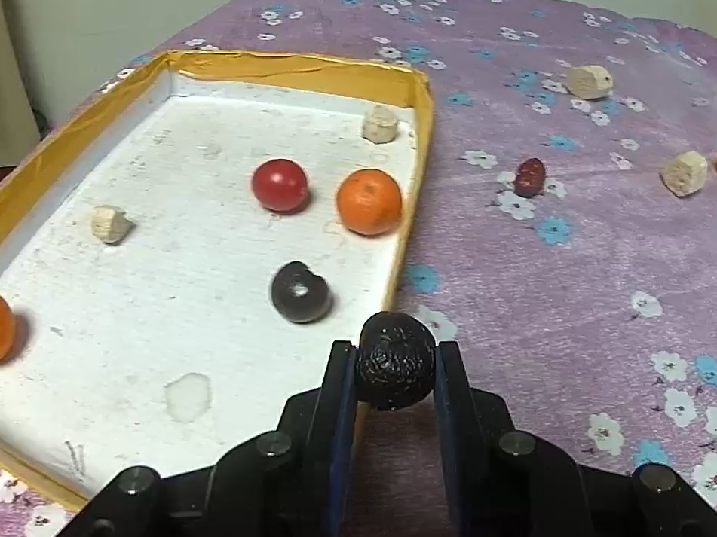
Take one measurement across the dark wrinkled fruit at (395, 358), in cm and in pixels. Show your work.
True size ≈ 2.5 cm
Edges: (394, 410), (396, 312)
Size in the image = √((396 - 394)² + (410 - 312)²) = 98 px
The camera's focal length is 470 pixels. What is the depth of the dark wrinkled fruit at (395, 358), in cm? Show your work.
Depth = focal length × true size / size in the image = 470 × 2.5 / 98 = 12.0 cm
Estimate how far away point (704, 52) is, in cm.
56.6
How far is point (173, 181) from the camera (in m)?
0.264
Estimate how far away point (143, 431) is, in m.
0.153
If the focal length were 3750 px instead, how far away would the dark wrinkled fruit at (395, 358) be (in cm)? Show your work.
Depth = focal length × true size / size in the image = 3750 × 2.5 / 98 = 95.7 cm
